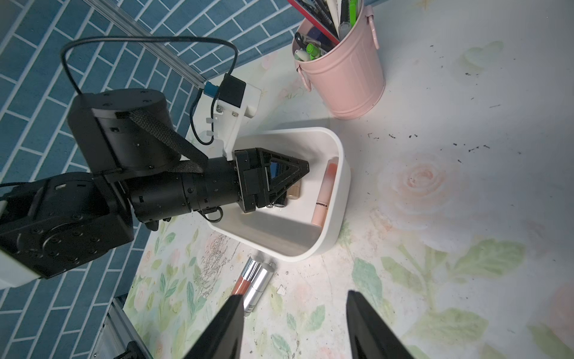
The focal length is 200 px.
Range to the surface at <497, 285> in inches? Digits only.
7.2
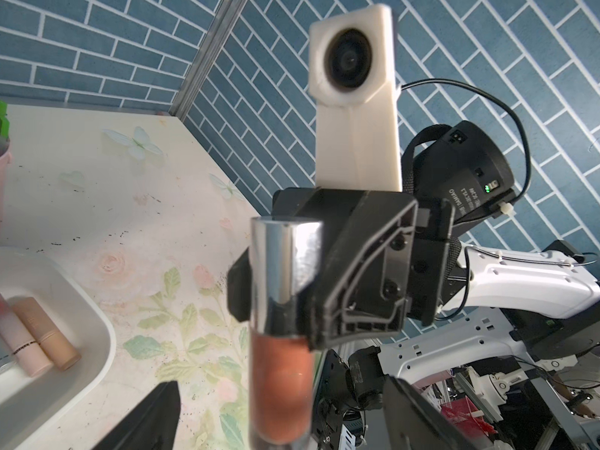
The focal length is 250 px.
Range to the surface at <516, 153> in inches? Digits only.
21.5
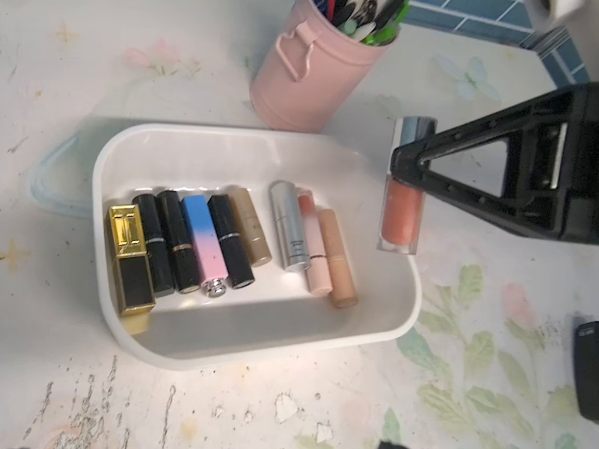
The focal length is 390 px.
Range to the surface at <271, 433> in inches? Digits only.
11.6
